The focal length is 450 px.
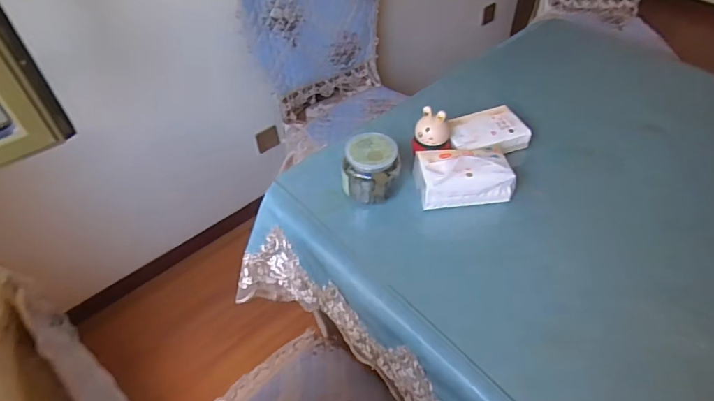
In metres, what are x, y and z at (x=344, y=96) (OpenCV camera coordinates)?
(-0.046, -0.374, 1.625)

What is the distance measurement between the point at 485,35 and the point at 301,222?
1.816 metres

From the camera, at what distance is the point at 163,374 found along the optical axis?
147.1cm

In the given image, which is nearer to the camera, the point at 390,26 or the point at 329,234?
the point at 329,234

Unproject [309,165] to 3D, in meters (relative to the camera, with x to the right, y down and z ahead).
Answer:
(-0.094, -0.069, 0.904)

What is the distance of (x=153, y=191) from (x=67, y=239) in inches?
12.01

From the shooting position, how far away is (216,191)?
1670 millimetres

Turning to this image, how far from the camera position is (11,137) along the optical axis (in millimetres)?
692

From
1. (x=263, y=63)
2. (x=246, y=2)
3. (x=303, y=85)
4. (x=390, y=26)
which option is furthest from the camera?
(x=390, y=26)

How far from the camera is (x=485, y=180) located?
0.783 meters

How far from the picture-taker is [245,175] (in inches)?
66.52

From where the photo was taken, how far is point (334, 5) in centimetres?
139.4

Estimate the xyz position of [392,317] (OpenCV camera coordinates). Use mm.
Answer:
(54, 175, 679)

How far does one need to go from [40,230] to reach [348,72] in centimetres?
105.5

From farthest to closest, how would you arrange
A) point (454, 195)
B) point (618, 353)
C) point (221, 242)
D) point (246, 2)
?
1. point (221, 242)
2. point (246, 2)
3. point (454, 195)
4. point (618, 353)

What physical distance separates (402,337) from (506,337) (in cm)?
20.3

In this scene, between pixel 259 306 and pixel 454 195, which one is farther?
pixel 259 306

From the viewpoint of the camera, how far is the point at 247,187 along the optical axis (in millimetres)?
1704

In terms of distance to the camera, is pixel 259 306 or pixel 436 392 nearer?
pixel 436 392

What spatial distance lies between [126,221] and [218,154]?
37.6 centimetres

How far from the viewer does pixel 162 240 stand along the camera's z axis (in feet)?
5.270

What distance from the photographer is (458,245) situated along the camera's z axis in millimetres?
846

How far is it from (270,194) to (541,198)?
0.504 metres
